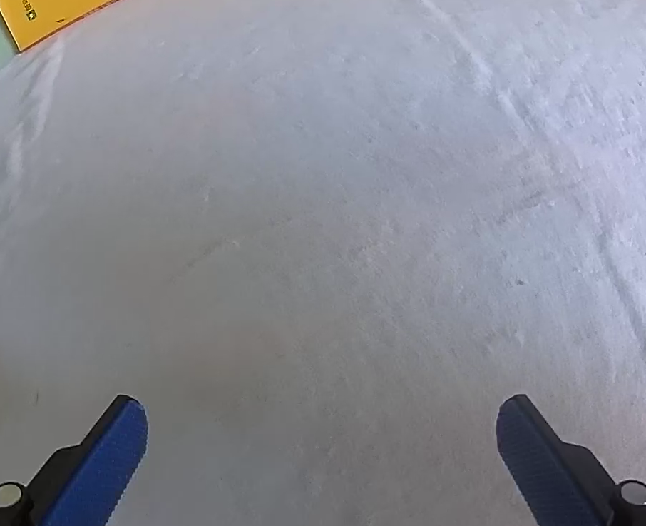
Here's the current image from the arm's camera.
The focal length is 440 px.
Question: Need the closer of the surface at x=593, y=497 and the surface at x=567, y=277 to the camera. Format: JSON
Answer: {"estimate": "surface at x=593, y=497"}

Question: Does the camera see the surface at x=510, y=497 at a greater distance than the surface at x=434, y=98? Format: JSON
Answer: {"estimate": false}

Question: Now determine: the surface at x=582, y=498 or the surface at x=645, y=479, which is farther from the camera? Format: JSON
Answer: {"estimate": "surface at x=645, y=479"}

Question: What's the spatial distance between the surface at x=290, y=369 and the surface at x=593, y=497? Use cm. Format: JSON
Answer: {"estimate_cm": 12.6}

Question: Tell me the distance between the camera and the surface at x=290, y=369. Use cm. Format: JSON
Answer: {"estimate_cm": 17.3}

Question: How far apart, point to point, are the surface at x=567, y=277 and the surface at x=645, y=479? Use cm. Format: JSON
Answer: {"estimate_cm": 9.9}

